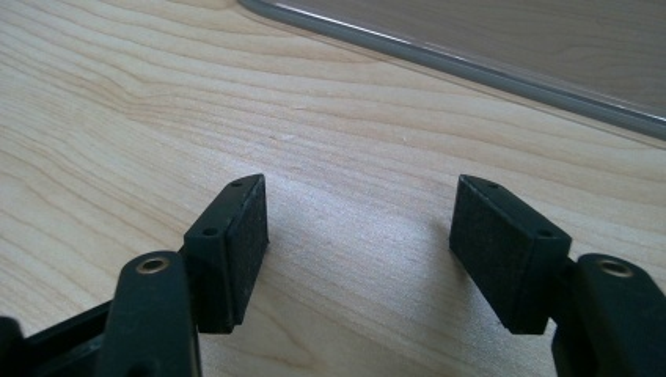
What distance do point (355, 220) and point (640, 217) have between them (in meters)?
0.092

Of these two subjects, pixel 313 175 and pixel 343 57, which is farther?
pixel 343 57

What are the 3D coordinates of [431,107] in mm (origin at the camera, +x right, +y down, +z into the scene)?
(38, -31, 133)

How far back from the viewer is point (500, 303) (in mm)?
73

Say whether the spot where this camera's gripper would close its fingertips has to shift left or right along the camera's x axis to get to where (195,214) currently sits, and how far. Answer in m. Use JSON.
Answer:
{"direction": "left", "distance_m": 0.053}

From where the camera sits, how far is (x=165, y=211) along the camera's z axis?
111 mm

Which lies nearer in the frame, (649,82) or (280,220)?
(280,220)

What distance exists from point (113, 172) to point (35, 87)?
61 millimetres

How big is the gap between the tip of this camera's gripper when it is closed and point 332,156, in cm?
2.2

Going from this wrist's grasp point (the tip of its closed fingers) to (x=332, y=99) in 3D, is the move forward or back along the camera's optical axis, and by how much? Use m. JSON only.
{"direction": "forward", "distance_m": 0.022}

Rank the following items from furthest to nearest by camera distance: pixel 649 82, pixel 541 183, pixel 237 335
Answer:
pixel 649 82
pixel 541 183
pixel 237 335

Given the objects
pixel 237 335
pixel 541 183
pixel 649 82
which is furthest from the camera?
pixel 649 82

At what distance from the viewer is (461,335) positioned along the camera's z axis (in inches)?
3.64

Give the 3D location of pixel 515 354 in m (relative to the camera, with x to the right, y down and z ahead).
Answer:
(0.049, 0.044, 0.090)

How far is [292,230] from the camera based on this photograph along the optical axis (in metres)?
0.108

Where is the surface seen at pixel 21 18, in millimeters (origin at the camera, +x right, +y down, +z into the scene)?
(-147, -80, 161)

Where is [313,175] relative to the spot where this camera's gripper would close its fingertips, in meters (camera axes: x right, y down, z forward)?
(-0.015, -0.011, 0.005)

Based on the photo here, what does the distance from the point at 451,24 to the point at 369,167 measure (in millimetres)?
87

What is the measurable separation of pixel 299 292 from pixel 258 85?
0.085 meters

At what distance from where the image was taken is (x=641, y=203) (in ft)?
0.368

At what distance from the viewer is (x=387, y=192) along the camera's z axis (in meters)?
0.114

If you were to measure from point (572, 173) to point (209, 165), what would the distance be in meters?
0.127

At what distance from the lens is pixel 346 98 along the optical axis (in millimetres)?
135

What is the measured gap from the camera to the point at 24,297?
0.098 meters

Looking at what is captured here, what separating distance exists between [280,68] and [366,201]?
71mm

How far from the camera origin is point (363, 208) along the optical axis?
0.112 meters

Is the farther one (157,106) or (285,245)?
(157,106)
